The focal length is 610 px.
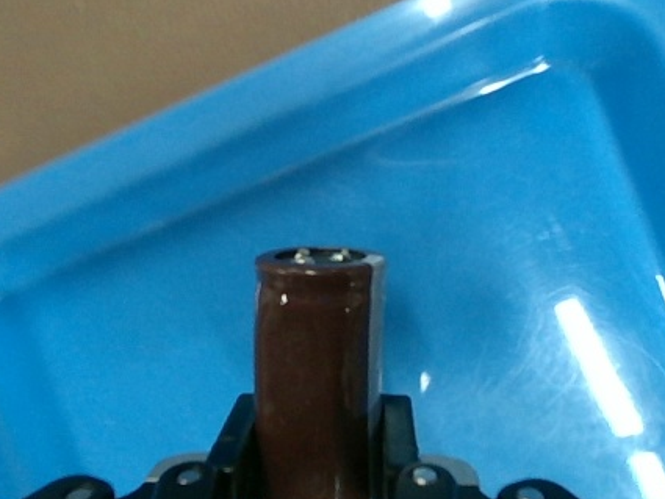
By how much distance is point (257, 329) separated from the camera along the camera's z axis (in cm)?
13.2

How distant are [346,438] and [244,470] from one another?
2.5 cm

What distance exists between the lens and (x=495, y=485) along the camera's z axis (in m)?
0.182

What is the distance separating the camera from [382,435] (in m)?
0.145

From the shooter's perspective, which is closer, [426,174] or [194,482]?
[194,482]

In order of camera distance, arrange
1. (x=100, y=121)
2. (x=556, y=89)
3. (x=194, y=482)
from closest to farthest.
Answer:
(x=194, y=482) < (x=556, y=89) < (x=100, y=121)

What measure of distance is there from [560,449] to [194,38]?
166mm

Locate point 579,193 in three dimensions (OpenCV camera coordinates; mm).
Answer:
(70, -16, 168)

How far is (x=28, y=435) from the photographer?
0.685ft

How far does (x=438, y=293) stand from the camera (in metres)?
0.178

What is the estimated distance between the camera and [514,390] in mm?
177

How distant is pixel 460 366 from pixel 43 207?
0.414 ft

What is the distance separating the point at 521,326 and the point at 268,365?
8.2 cm

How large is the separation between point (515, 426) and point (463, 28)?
0.373 ft

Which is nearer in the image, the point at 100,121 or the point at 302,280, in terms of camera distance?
the point at 302,280

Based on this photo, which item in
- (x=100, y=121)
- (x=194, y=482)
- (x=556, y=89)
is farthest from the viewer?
(x=100, y=121)

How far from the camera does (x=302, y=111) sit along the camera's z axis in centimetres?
15.5

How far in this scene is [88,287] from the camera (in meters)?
0.199

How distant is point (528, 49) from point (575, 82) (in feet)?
0.060

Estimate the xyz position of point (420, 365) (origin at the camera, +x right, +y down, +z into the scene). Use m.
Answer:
(0.026, 0.034, 0.182)

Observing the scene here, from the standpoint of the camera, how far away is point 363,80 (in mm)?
149

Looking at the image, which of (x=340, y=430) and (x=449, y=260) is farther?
(x=449, y=260)

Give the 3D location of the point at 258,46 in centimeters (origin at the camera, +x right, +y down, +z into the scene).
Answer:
(-2.2, -6.2, 18.2)
